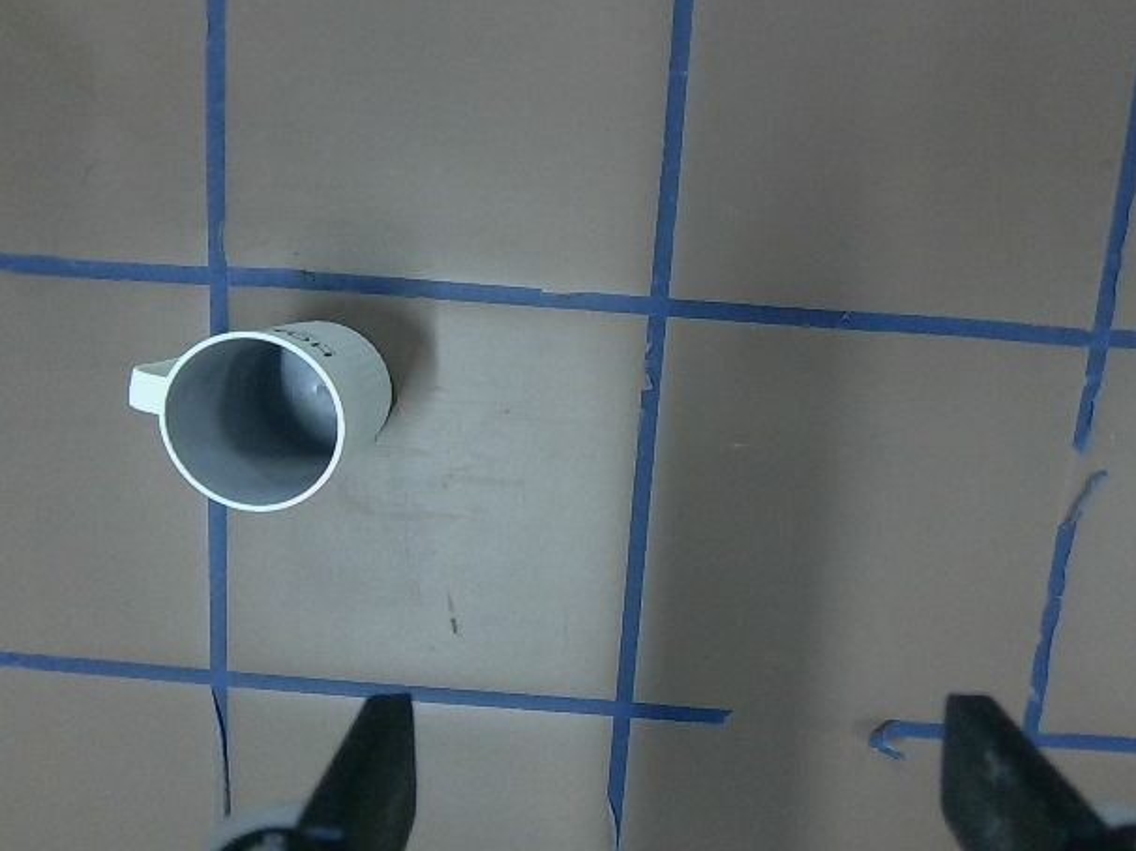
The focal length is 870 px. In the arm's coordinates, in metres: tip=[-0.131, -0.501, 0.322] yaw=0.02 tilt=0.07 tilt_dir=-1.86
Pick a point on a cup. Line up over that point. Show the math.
Cup: at (259, 409)
Spot straight below the gripper: (639, 408)
Offset right in the picture ≈ -0.206 m
Offset up in the picture ≈ 0.003 m
Picture right, in the arm's axes = (cos(yaw), sin(yaw)) = (cos(0.02), sin(0.02)) = (1.000, 0.020)
Picture up, in the arm's axes = (-sin(yaw), cos(yaw)) = (-0.020, 1.000)
Move = offset right × picture right + offset up × picture up = -0.206 × (1.000, 0.020) + 0.003 × (-0.020, 1.000) = (-0.206, -0.001) m
Goal = tip + move = (-0.131, -0.501) + (-0.206, -0.001) = (-0.337, -0.502) m
Length of the move = √((-0.206)² + (-0.001)²) = 0.206 m
Lined up already (within 0.02 m)? 0.206 ≥ 0.02, so no
